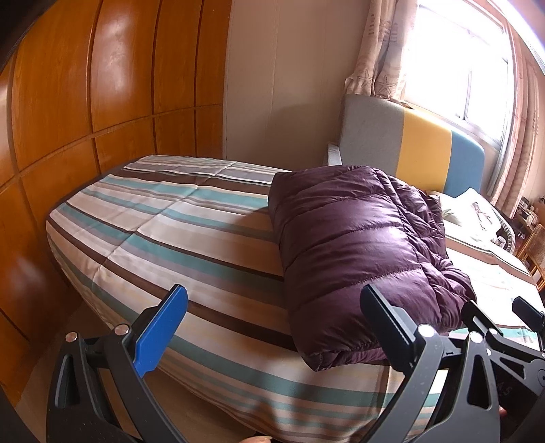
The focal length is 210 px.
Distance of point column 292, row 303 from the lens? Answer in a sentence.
The depth is 0.183 m.
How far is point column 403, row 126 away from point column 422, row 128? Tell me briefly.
Around 0.132 m.
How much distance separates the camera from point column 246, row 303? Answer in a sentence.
I'd say 0.244 m.
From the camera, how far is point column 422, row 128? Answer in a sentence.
That's 0.879 m.
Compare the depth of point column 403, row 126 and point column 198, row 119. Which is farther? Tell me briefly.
Farther: point column 198, row 119
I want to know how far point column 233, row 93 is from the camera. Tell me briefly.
Depth: 1.330 m.
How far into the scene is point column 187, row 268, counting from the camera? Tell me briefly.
Roughly 0.277 m from the viewpoint.
